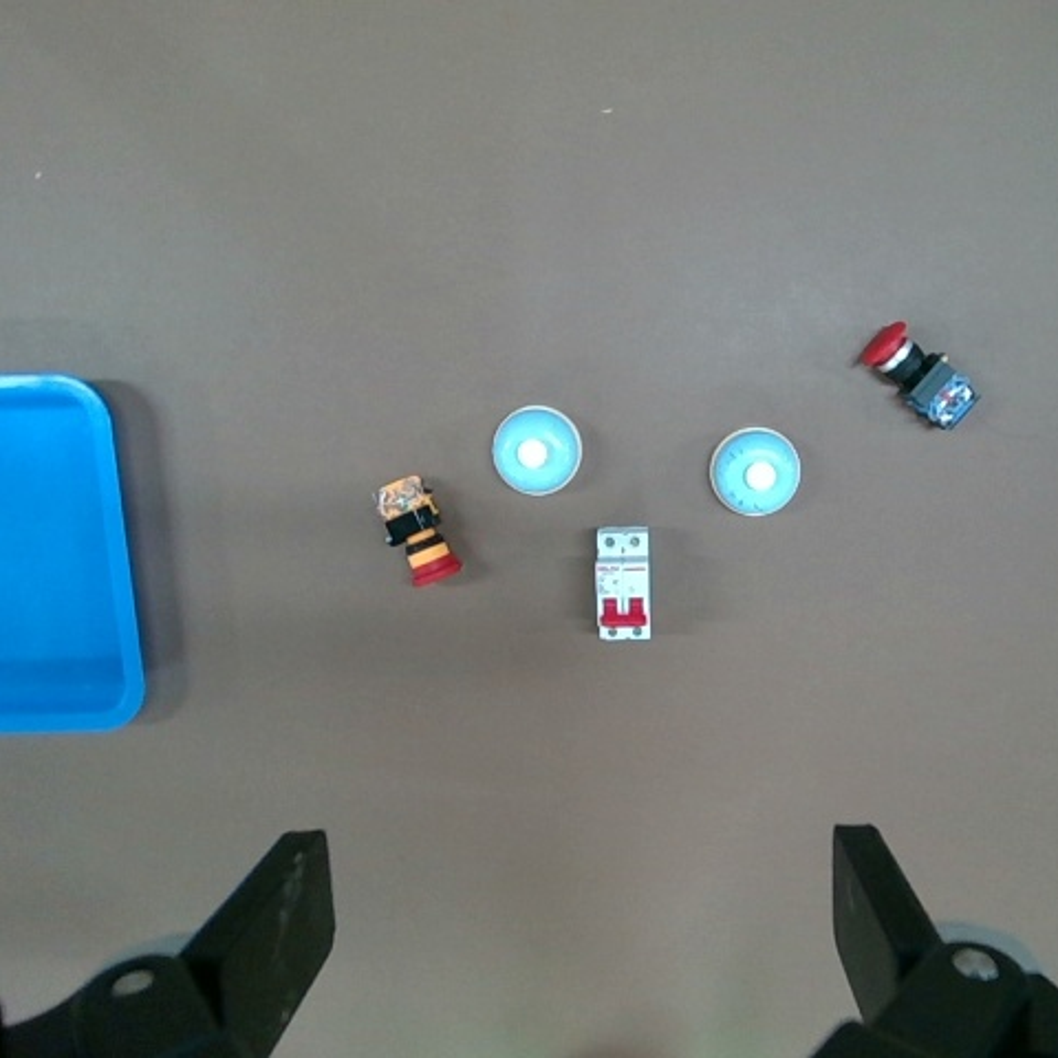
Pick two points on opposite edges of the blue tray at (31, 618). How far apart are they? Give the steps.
Real span ≈ 26.5 cm
Edge pixels: (35, 375), (35, 732)
Apparent span = 732 - 375 = 357 px
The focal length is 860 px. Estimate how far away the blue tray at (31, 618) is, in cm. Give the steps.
Distance = focal length × real span / apparent span = 860 × 26.5 / 357 = 63.8 cm
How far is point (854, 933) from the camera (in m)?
0.135
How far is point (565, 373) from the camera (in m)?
0.615
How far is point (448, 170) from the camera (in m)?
0.594
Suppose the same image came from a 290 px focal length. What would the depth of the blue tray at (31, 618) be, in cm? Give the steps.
Distance = focal length × real span / apparent span = 290 × 26.5 / 357 = 21.5 cm
